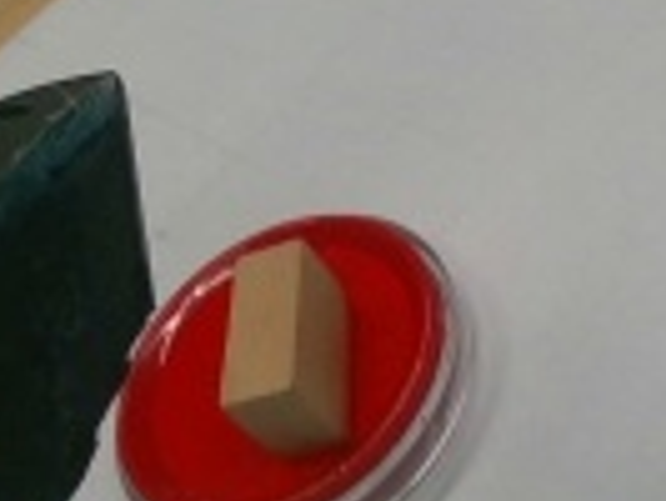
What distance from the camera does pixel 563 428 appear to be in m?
0.207

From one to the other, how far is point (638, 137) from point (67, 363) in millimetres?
179

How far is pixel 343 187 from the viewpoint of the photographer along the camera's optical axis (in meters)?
0.281

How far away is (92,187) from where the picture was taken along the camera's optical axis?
0.323 ft

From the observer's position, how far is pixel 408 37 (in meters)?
0.306

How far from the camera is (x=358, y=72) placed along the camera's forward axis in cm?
30.8

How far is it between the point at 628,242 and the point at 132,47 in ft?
0.681

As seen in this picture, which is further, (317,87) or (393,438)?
(317,87)

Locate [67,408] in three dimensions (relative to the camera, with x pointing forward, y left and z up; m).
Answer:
(0.093, 0.021, -0.013)

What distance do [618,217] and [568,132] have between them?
0.103 feet

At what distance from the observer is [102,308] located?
0.331 ft

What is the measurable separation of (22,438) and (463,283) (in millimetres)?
165

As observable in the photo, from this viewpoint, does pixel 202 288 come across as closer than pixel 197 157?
Yes

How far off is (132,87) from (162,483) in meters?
0.166

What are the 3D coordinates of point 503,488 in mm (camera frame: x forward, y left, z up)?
(206, -33, -45)

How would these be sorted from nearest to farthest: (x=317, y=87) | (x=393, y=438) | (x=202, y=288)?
(x=393, y=438) < (x=202, y=288) < (x=317, y=87)

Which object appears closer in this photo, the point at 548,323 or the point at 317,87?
the point at 548,323

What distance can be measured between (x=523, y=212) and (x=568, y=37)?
5.7cm

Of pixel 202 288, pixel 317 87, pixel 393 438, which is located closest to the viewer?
pixel 393 438

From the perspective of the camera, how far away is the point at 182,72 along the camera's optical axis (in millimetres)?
350

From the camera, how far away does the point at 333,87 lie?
30.9cm

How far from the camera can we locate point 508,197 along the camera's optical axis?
0.251 metres

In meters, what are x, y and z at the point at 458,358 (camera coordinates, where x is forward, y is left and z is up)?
(0.225, -0.027, -0.022)
